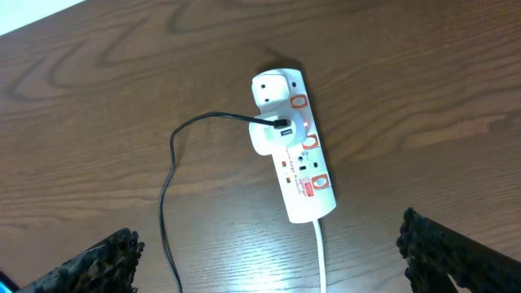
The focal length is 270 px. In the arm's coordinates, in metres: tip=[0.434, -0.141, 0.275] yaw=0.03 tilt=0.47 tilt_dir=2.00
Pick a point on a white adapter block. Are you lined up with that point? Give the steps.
White adapter block: pixel (290, 142)
Spot straight below the gripper: (297, 172)
Gap right in the image ~ -0.007 m
Gap up in the image ~ 0.039 m
Image right, in the arm's axes = (cos(yaw), sin(yaw)) = (cos(0.03), sin(0.03)) = (1.000, 0.030)
Image up, in the arm's axes = (-sin(yaw), cos(yaw)) = (-0.030, 1.000)
Move = gap right * image right + gap up * image up = -0.007 * (1.000, 0.030) + 0.039 * (-0.030, 1.000) = (-0.008, 0.039) m
Target = tip + move = (0.434, -0.141) + (-0.008, 0.039) = (0.426, -0.102) m
Distance to move = sqrt((-0.008)**2 + 0.039**2) = 0.040 m
Lined up (within 0.02 m)? 0.040 >= 0.02, so no
